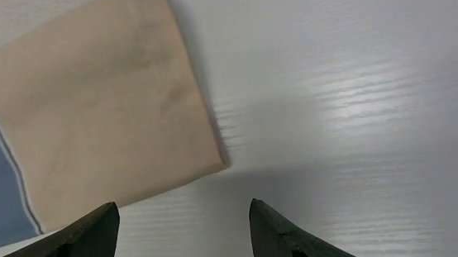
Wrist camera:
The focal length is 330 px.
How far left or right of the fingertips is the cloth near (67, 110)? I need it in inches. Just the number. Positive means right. -3.1
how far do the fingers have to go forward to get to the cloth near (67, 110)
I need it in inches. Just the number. 3.4
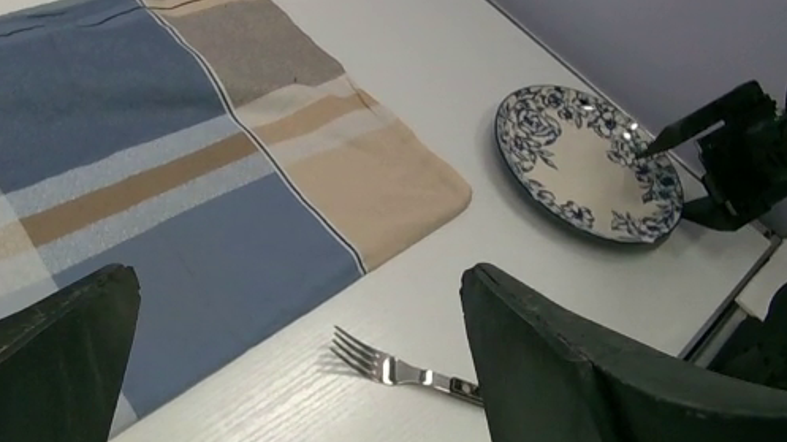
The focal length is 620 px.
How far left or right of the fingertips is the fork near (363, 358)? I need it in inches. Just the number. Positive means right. 1.4
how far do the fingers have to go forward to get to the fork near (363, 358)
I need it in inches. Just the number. 4.7
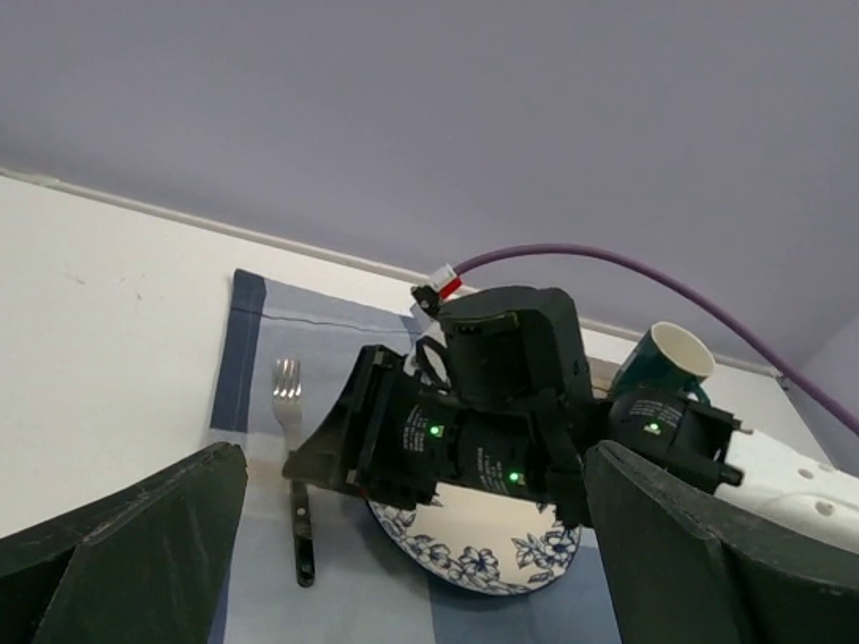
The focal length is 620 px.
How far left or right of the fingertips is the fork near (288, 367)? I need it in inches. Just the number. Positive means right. -5.2
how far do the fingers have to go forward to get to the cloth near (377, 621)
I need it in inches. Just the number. 2.6
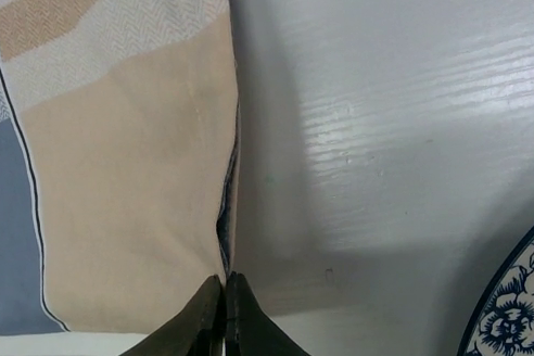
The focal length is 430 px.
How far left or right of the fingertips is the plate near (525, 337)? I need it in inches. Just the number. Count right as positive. 3.6
